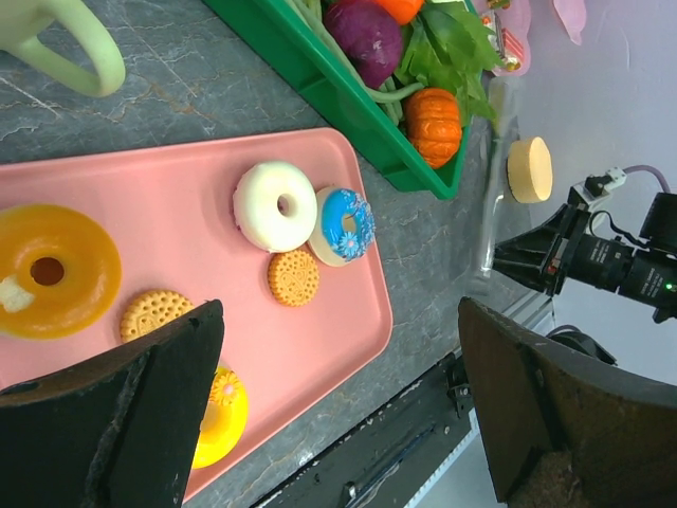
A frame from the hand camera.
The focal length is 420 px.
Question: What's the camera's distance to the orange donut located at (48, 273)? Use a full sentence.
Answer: Relative to the camera, the orange donut located at (48, 273) sits at a depth of 20.5 centimeters.

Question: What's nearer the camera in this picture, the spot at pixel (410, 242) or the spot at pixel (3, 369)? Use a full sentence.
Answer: Of the two, the spot at pixel (410, 242) and the spot at pixel (3, 369), the one nearest the camera is the spot at pixel (3, 369).

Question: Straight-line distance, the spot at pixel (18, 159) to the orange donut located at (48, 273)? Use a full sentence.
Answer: Going straight from the spot at pixel (18, 159) to the orange donut located at (48, 273) covers 6.8 centimeters.

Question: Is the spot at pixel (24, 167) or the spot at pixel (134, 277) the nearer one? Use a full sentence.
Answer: In the depth comparison of the spot at pixel (24, 167) and the spot at pixel (134, 277), the closer one is the spot at pixel (24, 167).

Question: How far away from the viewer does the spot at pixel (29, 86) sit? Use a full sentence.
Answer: The spot at pixel (29, 86) appears at a camera distance of 22.5 centimeters.

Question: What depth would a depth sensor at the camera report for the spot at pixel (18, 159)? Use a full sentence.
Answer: Seen from the camera, the spot at pixel (18, 159) lies at a depth of 22.0 centimeters.

